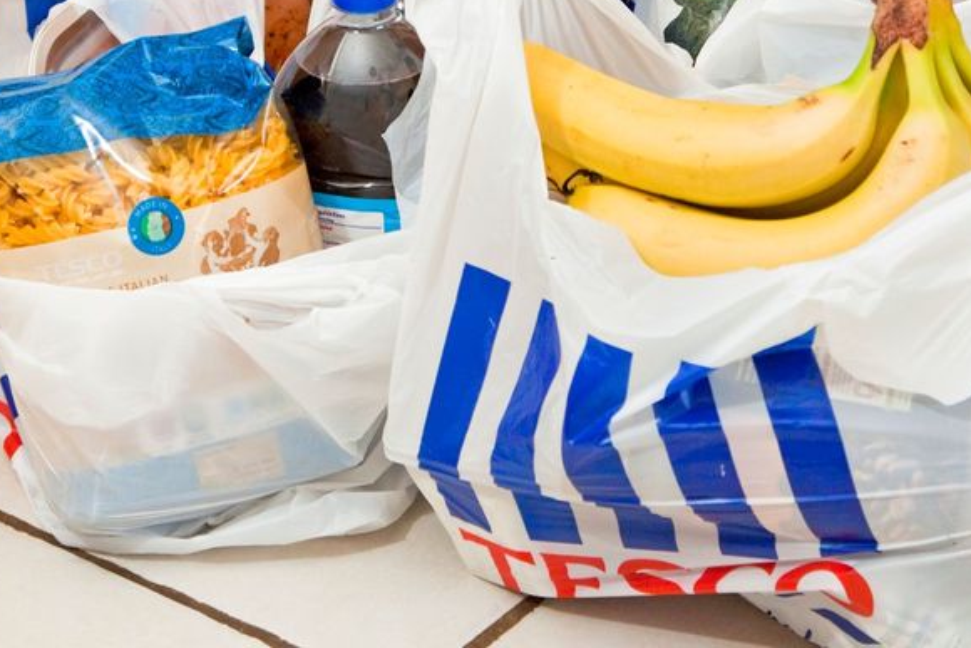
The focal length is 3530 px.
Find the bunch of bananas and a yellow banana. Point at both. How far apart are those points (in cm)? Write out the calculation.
Bunch of bananas: pixel (779, 146), depth ~ 157.3 cm
Yellow banana: pixel (802, 235), depth ~ 155.2 cm
Offset in the image plane ~ 3.9 cm
Depth offset = 157.3 - 155.2 = 2.1 cm
Distance = sqrt(offset in the image plane**2 + depth offset**2) = sqrt(3.9**2 + 2.1**2) = 4.4 cm
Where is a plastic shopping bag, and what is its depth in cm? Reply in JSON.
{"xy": [791, 374], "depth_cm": 151.1}
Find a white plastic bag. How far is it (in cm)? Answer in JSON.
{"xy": [195, 334], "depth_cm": 160.8}
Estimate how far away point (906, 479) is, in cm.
150.8
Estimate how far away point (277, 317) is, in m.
1.62
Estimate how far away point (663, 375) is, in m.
1.52
